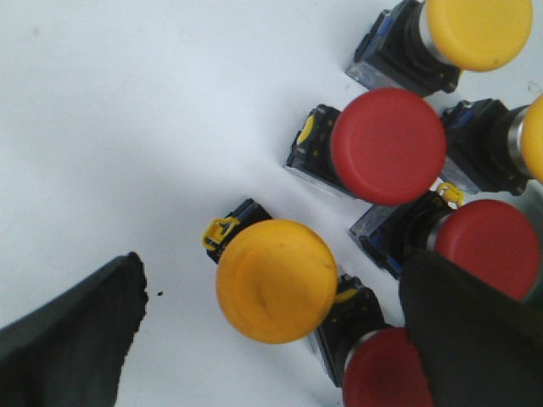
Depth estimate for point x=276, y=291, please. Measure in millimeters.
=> 131 mm.
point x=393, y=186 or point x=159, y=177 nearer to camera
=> Point x=393, y=186.
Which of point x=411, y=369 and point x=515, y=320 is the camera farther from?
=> Point x=411, y=369.
